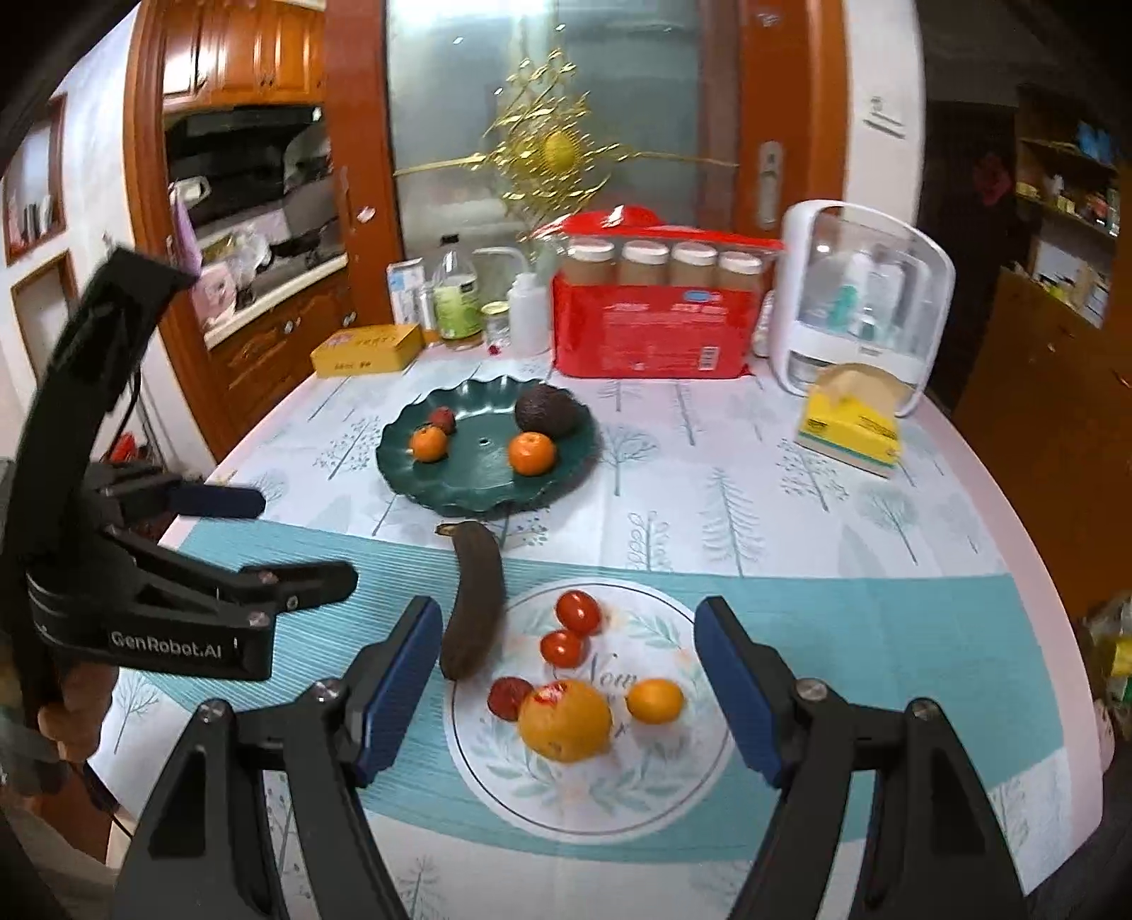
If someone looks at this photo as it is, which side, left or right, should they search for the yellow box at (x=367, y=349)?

left

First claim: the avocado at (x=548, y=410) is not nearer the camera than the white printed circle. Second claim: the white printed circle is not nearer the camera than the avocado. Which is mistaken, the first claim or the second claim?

the second claim

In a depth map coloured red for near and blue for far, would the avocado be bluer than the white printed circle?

yes

